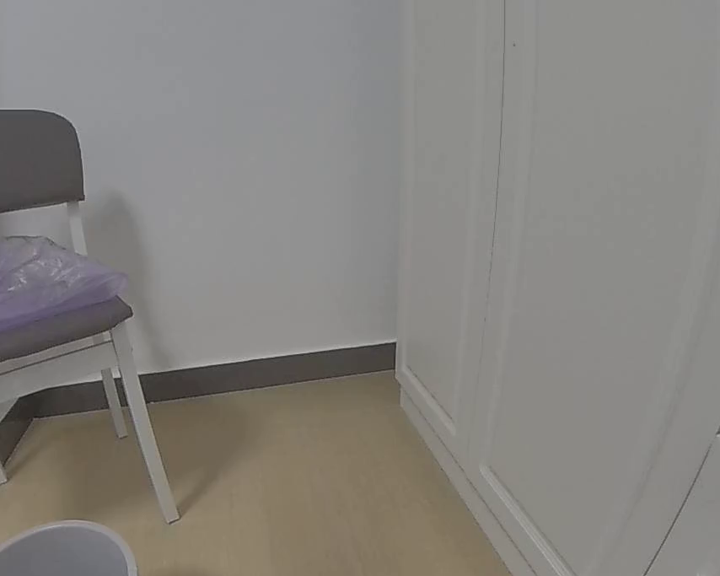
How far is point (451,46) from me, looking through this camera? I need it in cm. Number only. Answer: 69.2
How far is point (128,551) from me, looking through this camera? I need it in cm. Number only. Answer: 39.5
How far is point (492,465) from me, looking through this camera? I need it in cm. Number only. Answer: 64.4
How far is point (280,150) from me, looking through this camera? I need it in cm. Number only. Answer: 109.2
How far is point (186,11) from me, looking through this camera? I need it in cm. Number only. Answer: 94.6
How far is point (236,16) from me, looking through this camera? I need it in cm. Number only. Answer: 98.1
